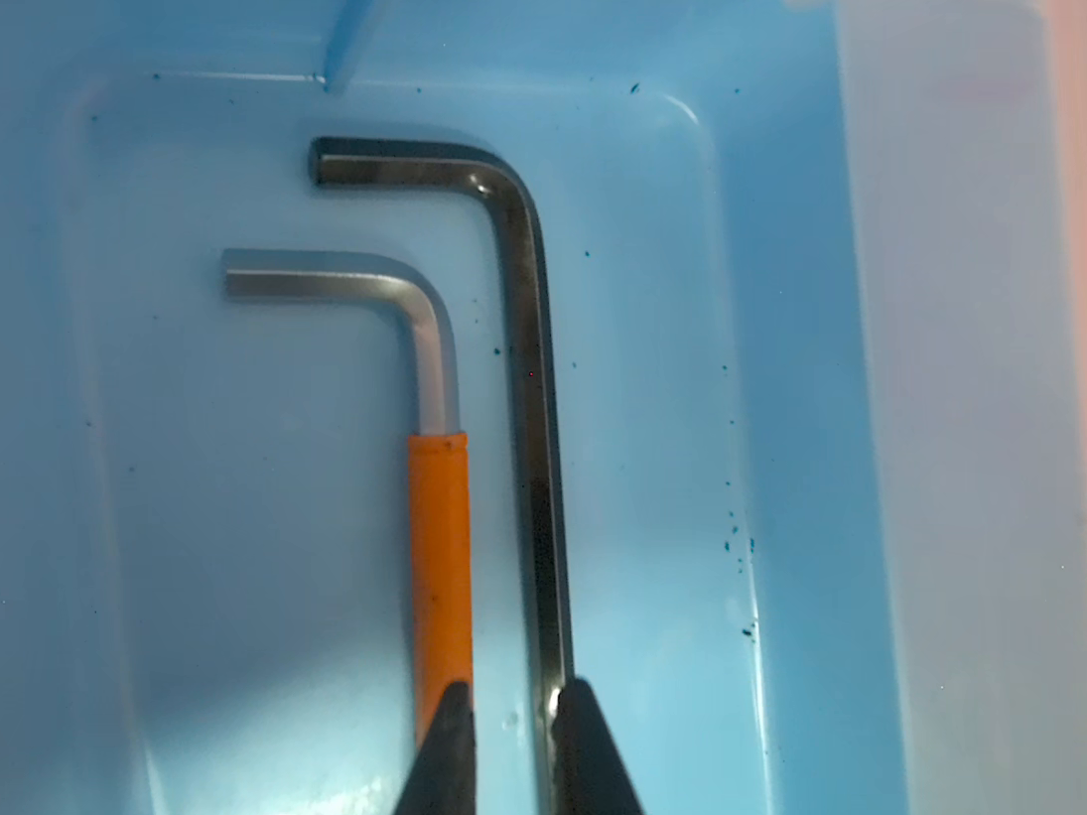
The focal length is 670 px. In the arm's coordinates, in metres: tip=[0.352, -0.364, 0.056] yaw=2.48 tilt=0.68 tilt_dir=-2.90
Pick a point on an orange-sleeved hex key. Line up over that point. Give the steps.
Orange-sleeved hex key: at (313, 276)
Spot straight below the gripper: (420, 650)
Gap right in the picture ≈ -0.020 m
Gap up in the picture ≈ 0.064 m
Picture right, in the arm's axes = (cos(yaw), sin(yaw)) = (cos(2.48), sin(2.48)) = (-0.789, 0.614)
Picture up, in the arm's axes = (-sin(yaw), cos(yaw)) = (-0.614, -0.789)
Move = gap right × picture right + gap up × picture up = -0.020 × (-0.789, 0.614) + 0.064 × (-0.614, -0.789) = (-0.024, -0.063) m
Target = tip + move = (0.352, -0.364) + (-0.024, -0.063) = (0.328, -0.427) m
Length of the move = √((-0.024)² + (-0.063)²) = 0.067 m
Lined up before moving (within 0.02 m)? 0.067 ≥ 0.02, so no
